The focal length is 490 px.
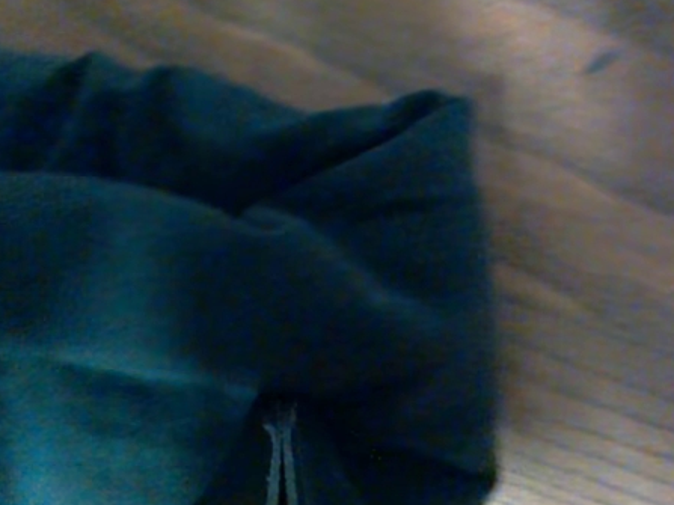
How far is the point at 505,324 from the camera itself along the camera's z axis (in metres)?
0.103

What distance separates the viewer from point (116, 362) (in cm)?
10.0

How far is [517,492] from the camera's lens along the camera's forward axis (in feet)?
0.348

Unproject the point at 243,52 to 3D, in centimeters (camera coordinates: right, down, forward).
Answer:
(-2.0, -4.3, 10.4)

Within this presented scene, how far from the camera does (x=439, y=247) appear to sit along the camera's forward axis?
0.319 ft

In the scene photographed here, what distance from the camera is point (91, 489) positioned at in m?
0.109

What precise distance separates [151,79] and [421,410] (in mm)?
89

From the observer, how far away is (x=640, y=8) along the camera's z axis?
0.095 meters

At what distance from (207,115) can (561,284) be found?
7.9 centimetres

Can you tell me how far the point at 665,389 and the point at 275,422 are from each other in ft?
0.249

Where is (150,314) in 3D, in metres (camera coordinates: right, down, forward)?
(-0.039, 0.013, 0.098)

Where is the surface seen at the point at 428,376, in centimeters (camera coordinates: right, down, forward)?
(1.7, 2.4, 9.6)

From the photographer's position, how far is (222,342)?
97 millimetres

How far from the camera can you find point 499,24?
9.8 cm

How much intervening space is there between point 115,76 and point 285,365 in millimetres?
73

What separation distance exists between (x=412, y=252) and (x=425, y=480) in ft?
0.156

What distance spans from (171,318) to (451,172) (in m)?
0.063

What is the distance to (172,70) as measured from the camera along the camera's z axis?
102 mm
